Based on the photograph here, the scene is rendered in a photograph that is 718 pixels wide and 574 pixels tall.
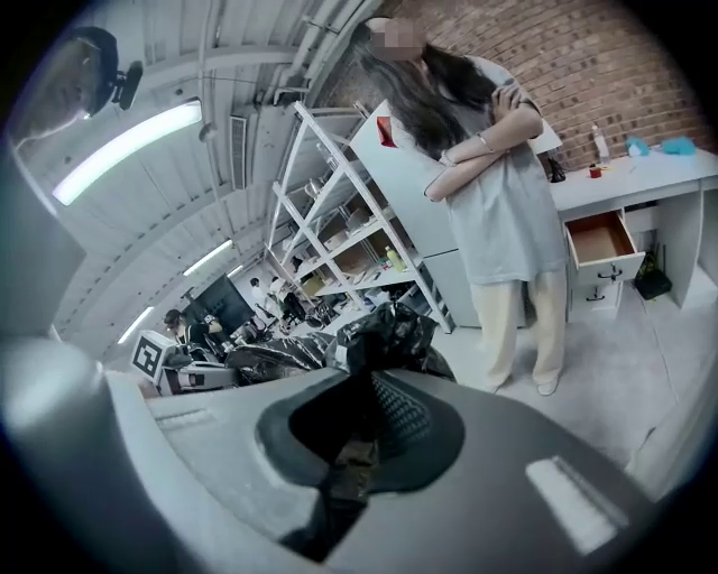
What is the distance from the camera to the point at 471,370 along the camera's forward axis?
90.1 centimetres

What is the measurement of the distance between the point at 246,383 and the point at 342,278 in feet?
5.397

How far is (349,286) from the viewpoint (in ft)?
6.142

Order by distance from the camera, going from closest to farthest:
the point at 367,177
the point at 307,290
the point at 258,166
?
the point at 367,177
the point at 258,166
the point at 307,290

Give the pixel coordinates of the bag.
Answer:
[387, 334]

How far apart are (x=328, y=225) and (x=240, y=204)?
6.839 ft

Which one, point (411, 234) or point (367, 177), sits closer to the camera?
point (411, 234)

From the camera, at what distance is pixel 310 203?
93.88 inches

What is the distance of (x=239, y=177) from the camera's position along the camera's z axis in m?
1.771

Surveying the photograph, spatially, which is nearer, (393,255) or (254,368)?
(254,368)

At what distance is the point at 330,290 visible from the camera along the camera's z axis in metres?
2.432

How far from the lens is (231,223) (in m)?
3.135

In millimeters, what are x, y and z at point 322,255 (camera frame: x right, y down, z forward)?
(-442, -300, 1805)

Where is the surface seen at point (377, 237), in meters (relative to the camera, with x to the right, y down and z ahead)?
(0.176, -0.555, 2.021)

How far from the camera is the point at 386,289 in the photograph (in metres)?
1.684

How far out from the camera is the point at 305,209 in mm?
2496

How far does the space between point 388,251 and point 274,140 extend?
194.6 centimetres

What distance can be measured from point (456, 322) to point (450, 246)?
65.6cm
